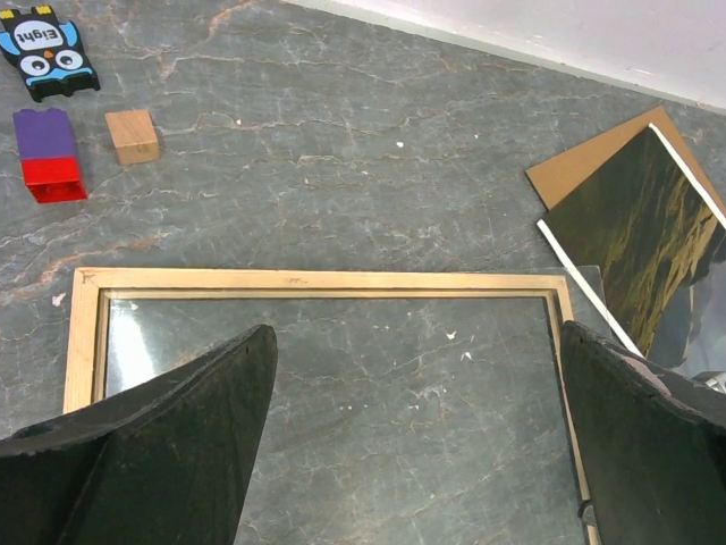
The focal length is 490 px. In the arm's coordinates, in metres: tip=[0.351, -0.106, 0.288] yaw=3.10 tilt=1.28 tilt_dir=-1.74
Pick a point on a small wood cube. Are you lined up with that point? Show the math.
Small wood cube: at (129, 124)
Where the gripper would land if lowered vertically: (285, 414)
Offset right in the picture ≈ -0.142 m
Offset up in the picture ≈ 0.209 m
Picture right, in the arm's axes = (cos(yaw), sin(yaw)) = (cos(3.10), sin(3.10)) = (-0.999, 0.042)
Picture up, in the arm's axes = (-sin(yaw), cos(yaw)) = (-0.042, -0.999)
Move = offset right × picture right + offset up × picture up = -0.142 × (-0.999, 0.042) + 0.209 × (-0.042, -0.999) = (0.133, -0.215) m
Goal = tip + move = (0.351, -0.106) + (0.133, -0.215) = (0.484, -0.321) m
Distance to move = √(0.133² + (-0.215)²) = 0.253 m
Lined up (within 0.02 m)? 0.253 ≥ 0.02, so no
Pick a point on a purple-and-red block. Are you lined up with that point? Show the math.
Purple-and-red block: at (42, 127)
Where the gripper would land if lowered vertically: (285, 414)
Offset right in the picture ≈ -0.193 m
Offset up in the picture ≈ 0.189 m
Picture right, in the arm's axes = (cos(yaw), sin(yaw)) = (cos(3.10), sin(3.10)) = (-0.999, 0.042)
Picture up, in the arm's axes = (-sin(yaw), cos(yaw)) = (-0.042, -0.999)
Move = offset right × picture right + offset up × picture up = -0.193 × (-0.999, 0.042) + 0.189 × (-0.042, -0.999) = (0.185, -0.197) m
Goal = tip + move = (0.351, -0.106) + (0.185, -0.197) = (0.536, -0.303) m
Distance to move = √(0.185² + (-0.197)²) = 0.270 m
Lined up (within 0.02 m)? 0.270 ≥ 0.02, so no
